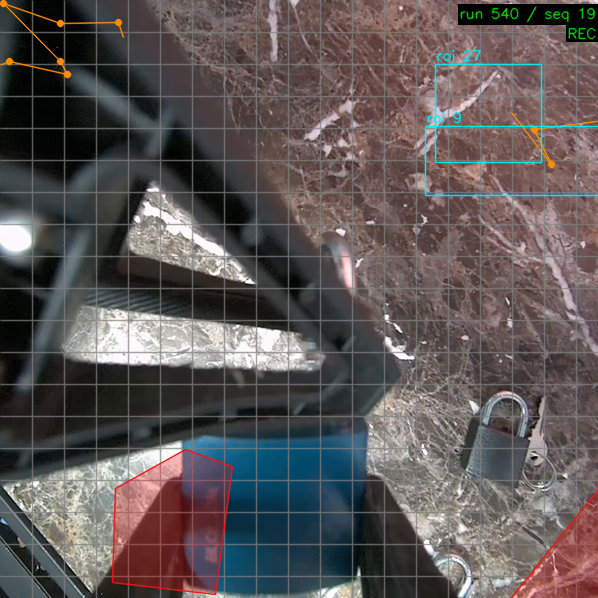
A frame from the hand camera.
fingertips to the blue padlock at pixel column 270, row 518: 1.6 centimeters
